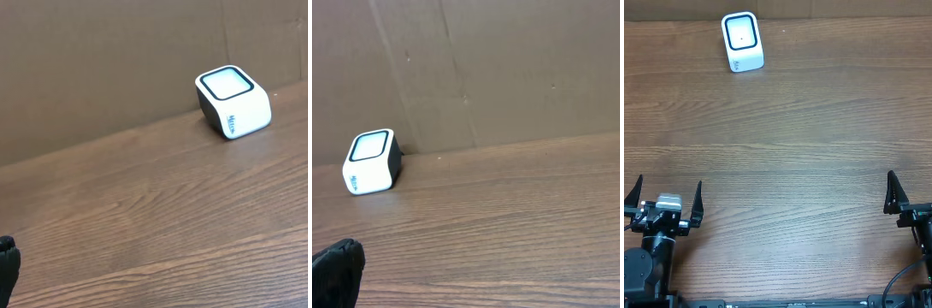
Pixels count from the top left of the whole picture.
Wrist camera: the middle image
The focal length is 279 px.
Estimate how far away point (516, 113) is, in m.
0.614
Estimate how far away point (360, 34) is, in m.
0.581
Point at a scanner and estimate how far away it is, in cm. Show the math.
Location: (370, 160)
Edge pixels: (343, 167), (401, 156)
Apparent span = sqrt((401 - 343)^2 + (167 - 156)^2) = 59 px
Real span ≈ 11.6 cm
Depth = focal length * real span / apparent span = 279 * 11.6 / 59 = 54.9 cm
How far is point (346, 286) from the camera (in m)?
0.085
